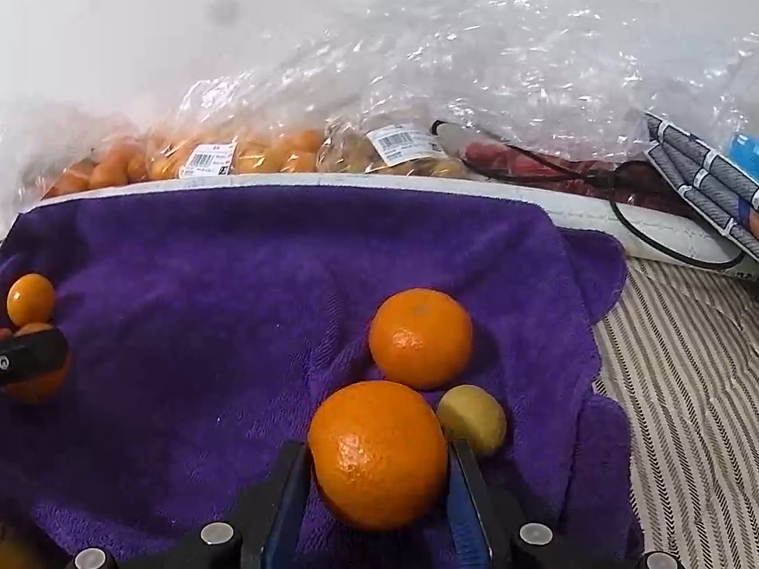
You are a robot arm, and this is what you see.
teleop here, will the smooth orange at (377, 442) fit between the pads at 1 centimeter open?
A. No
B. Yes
A.
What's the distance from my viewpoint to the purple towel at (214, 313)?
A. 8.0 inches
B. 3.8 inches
A.
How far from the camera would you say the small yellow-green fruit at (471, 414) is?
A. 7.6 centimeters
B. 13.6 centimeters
B.
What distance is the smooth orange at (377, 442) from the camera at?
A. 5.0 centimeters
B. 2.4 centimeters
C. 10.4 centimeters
C.
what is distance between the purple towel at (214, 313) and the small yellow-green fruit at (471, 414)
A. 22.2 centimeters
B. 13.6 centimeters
B.
